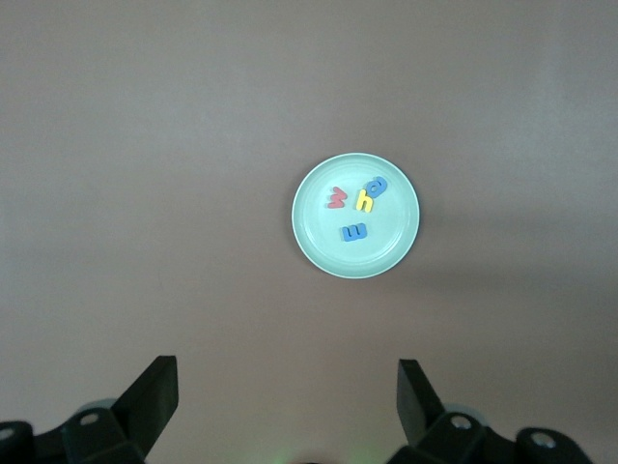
How far is it from the green plate at (402, 247) over to the spot at pixel (201, 406)?
1. 18.7 inches
2. 9.5 inches
3. 36.6 inches
Answer:
1.
How far is it from the spot at pixel (113, 192) over to the spot at pixel (410, 297)?
1. 21.1 inches
2. 10.3 inches
3. 88.6 inches
4. 43.3 inches
Answer:
1.
How far is it from the spot at pixel (427, 72) over to the spot at pixel (387, 291)?
1. 13.9 inches
2. 3.6 inches
3. 7.1 inches
Answer:
1.
How far is it from the spot at pixel (477, 361) over to the spot at pixel (291, 33)?
1. 24.4 inches
2. 41.3 inches
Answer:
1.
What's the range from the camera to the green plate at (402, 247)?
1. 23.6 inches
2. 39.9 inches
Answer:
1.
